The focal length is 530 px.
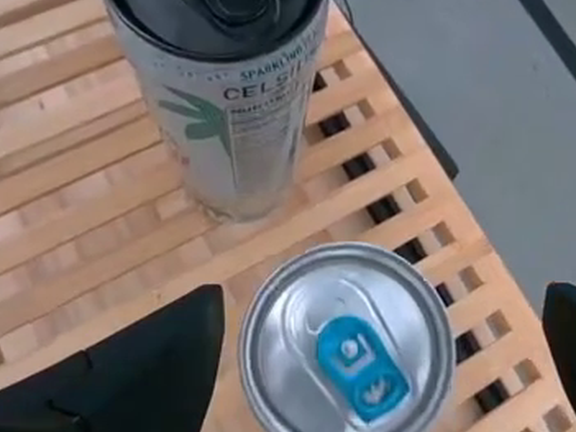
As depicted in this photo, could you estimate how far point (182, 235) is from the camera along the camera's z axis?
0.27 metres

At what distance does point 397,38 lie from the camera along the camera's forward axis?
1557mm

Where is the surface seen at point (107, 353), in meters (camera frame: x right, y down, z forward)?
(-0.025, 0.019, 0.077)

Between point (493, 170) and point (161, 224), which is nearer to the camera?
point (161, 224)

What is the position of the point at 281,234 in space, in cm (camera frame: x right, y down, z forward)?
(-0.2, 0.9, 27.1)

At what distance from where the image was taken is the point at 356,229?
0.926 ft

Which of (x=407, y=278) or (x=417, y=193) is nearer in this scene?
(x=407, y=278)

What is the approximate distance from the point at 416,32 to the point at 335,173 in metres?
1.43

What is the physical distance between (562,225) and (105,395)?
1530mm

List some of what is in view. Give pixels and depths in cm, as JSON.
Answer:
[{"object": "silver can", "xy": [345, 355], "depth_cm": 12.6}]

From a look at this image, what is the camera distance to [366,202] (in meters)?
0.28

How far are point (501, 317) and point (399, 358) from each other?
166 millimetres

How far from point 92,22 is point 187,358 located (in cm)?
26.8

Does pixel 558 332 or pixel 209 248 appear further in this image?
pixel 209 248

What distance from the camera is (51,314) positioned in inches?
10.18

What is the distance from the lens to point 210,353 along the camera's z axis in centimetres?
9.9

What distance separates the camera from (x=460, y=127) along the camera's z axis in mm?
1472

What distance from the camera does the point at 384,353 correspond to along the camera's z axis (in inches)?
4.95
